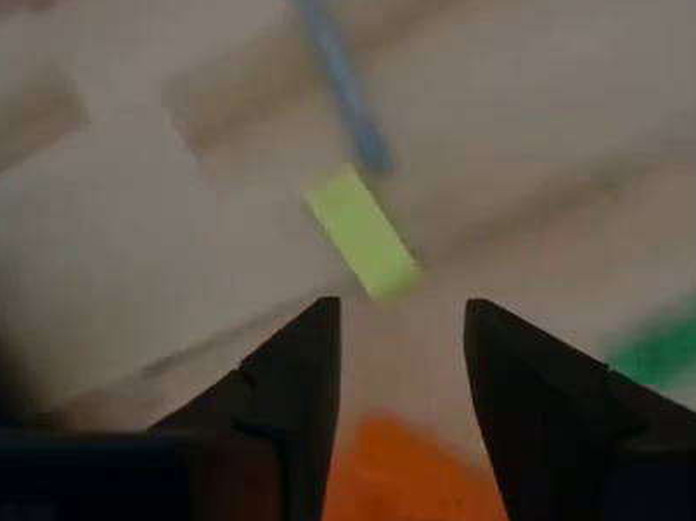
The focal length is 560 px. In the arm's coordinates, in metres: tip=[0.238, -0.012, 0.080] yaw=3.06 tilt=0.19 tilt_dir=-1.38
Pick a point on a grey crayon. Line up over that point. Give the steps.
Grey crayon: at (328, 54)
Where the gripper would land: (401, 241)
Error right in the picture ≈ -0.026 m
Error up in the picture ≈ 0.064 m
Picture right, in the arm's axes = (cos(yaw), sin(yaw)) = (cos(3.06), sin(3.06)) = (-0.997, 0.082)
Picture up, in the arm's axes = (-sin(yaw), cos(yaw)) = (-0.082, -0.997)
Move = error right × picture right + error up × picture up = -0.026 × (-0.997, 0.082) + 0.064 × (-0.082, -0.997) = (0.021, -0.066) m
Goal = tip + move = (0.238, -0.012) + (0.021, -0.066) = (0.259, -0.078) m
Length of the move = √(0.021² + (-0.066)²) = 0.069 m
Lined up before the move (within 0.02 m)? 0.069 ≥ 0.02, so no
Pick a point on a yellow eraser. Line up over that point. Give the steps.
Yellow eraser: at (362, 232)
Where the gripper would land: (401, 241)
Error right in the picture ≈ -0.014 m
Error up in the picture ≈ 0.003 m
Picture right, in the arm's axes = (cos(yaw), sin(yaw)) = (cos(3.06), sin(3.06)) = (-0.997, 0.082)
Picture up, in the arm's axes = (-sin(yaw), cos(yaw)) = (-0.082, -0.997)
Move = error right × picture right + error up × picture up = -0.014 × (-0.997, 0.082) + 0.003 × (-0.082, -0.997) = (0.014, -0.004) m
Goal = tip + move = (0.238, -0.012) + (0.014, -0.004) = (0.252, -0.016) m
Length of the move = √(0.014² + (-0.004)²) = 0.015 m
Lined up before the move (within 0.02 m)? 0.015 < 0.02, so yes
